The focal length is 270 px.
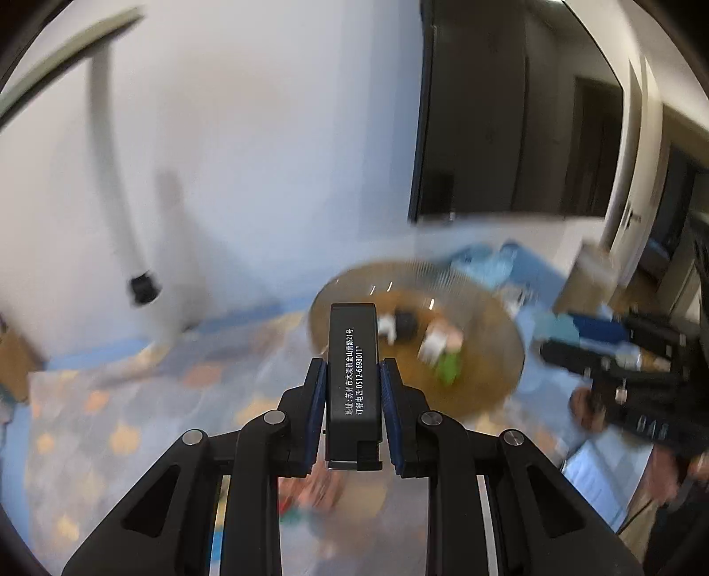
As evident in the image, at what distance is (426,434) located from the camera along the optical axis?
2.81 inches

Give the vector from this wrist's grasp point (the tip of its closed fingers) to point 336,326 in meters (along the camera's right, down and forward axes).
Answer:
(-0.007, -0.020, 0.005)

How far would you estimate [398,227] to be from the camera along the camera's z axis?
0.447 meters

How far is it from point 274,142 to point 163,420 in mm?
356

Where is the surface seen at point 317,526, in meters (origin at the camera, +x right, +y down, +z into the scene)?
(-0.031, 0.211, 0.183)

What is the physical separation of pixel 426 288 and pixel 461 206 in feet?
0.462

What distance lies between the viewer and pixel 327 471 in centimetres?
21.6

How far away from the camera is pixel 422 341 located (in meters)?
0.355

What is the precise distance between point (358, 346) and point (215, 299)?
0.323m

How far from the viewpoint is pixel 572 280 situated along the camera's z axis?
0.281 metres

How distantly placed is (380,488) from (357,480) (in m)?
0.025

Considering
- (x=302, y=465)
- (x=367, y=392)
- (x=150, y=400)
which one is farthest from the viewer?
(x=150, y=400)

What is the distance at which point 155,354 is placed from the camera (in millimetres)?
271

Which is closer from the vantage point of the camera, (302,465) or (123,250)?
(302,465)

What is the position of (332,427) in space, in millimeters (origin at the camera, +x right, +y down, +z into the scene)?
(-8, 55, 105)

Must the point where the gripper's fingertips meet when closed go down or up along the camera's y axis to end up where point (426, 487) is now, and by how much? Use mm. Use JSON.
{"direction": "down", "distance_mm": 155}

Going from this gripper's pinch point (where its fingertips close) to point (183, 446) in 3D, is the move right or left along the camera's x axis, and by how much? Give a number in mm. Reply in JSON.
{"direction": "left", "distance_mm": 49}

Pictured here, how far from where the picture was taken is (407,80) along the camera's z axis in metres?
0.290

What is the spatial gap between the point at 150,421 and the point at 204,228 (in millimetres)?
251

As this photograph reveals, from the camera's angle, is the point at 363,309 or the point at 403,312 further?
the point at 403,312

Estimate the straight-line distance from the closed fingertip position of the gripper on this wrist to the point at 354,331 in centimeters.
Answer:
1.8

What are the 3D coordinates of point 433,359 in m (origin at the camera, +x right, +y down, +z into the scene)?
(0.107, 0.081, 0.338)

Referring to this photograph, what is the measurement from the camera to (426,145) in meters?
0.265

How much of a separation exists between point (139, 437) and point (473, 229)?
0.673m

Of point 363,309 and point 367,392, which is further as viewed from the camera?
point 363,309

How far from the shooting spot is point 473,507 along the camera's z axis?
0.140 ft

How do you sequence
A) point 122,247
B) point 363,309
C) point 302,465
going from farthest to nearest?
point 122,247
point 363,309
point 302,465
